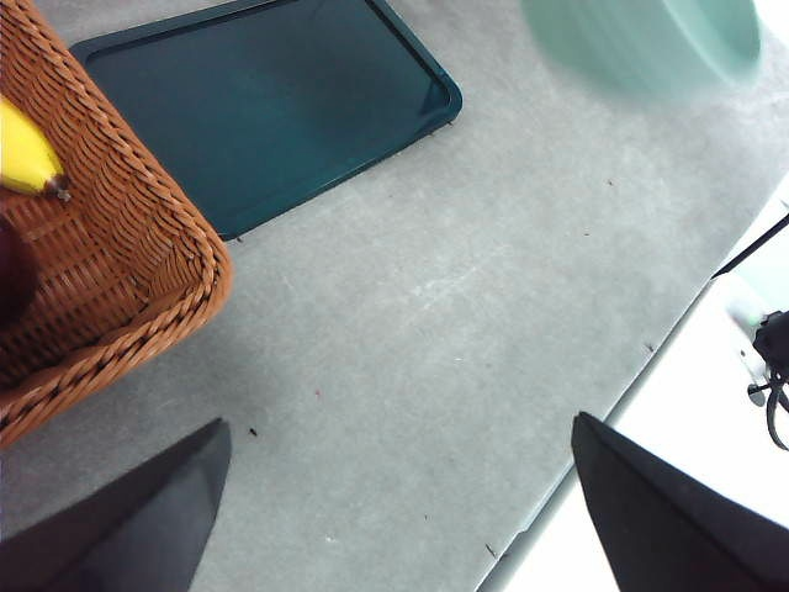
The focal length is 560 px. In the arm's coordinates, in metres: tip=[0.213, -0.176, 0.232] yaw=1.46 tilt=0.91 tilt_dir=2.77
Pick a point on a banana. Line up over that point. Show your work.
Banana: at (31, 169)
Where the gripper would land: (278, 539)
Error right in the picture ≈ -0.147 m
Error up in the picture ≈ 0.158 m
Picture right, in the arm's axes = (cos(yaw), sin(yaw)) = (cos(1.46), sin(1.46)) = (0.111, 0.994)
Picture up, in the arm's axes = (-sin(yaw), cos(yaw)) = (-0.994, 0.111)
Move = error right · picture right + error up · picture up = -0.147 · (0.111, 0.994) + 0.158 · (-0.994, 0.111) = (-0.173, -0.129) m
Goal = tip + move = (0.213, -0.176) + (-0.173, -0.129) = (0.040, -0.305) m
Length of the move = √((-0.173)² + (-0.129)²) = 0.216 m
Lined up before the move (within 0.02 m)? 0.216 ≥ 0.02, so no
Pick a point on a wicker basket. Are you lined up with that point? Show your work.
Wicker basket: at (136, 268)
Where the gripper would land: (278, 539)
Error right in the picture ≈ -0.096 m
Error up in the picture ≈ 0.132 m
Picture right, in the arm's axes = (cos(yaw), sin(yaw)) = (cos(1.46), sin(1.46)) = (0.111, 0.994)
Picture up, in the arm's axes = (-sin(yaw), cos(yaw)) = (-0.994, 0.111)
Move = error right · picture right + error up · picture up = -0.096 · (0.111, 0.994) + 0.132 · (-0.994, 0.111) = (-0.142, -0.081) m
Goal = tip + move = (0.213, -0.176) + (-0.142, -0.081) = (0.071, -0.257) m
Length of the move = √((-0.142)² + (-0.081)²) = 0.163 m
Lined up (within 0.02 m)? 0.163 ≥ 0.02, so no
